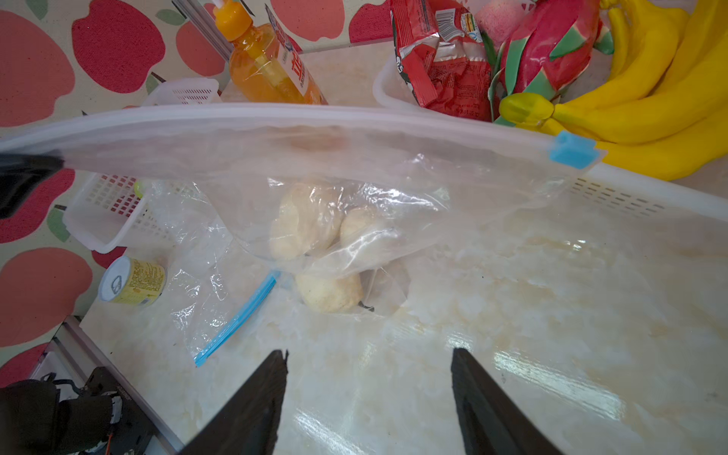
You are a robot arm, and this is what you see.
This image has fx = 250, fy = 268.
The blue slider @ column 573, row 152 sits 11 centimeters from the gripper's fingertips.
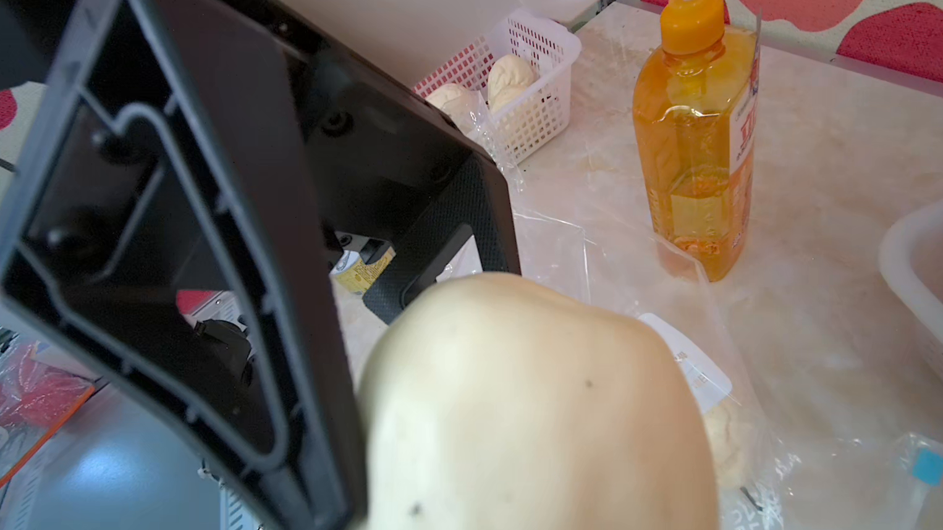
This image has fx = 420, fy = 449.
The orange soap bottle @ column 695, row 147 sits 25 centimeters from the gripper's fingertips.
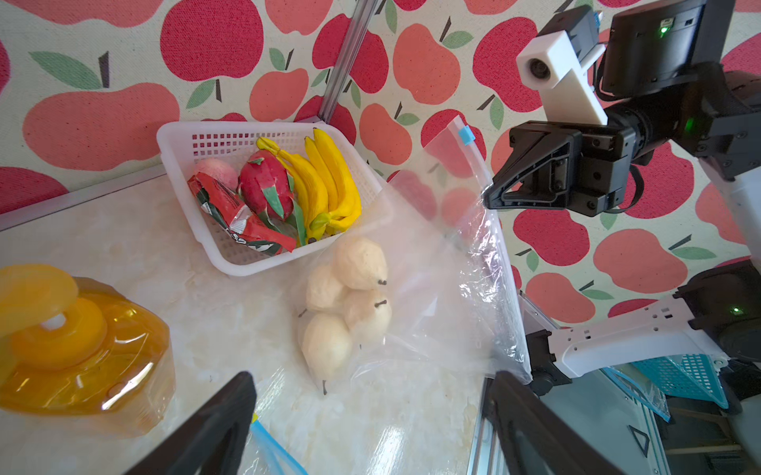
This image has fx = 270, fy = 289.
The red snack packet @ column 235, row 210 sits 32 centimeters from the gripper's fingertips.
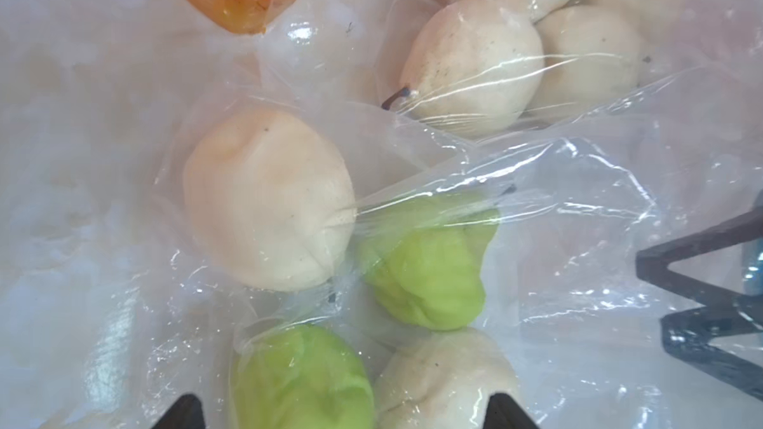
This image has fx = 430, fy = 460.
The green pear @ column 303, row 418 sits 9 centimeters from the gripper's fingertips.
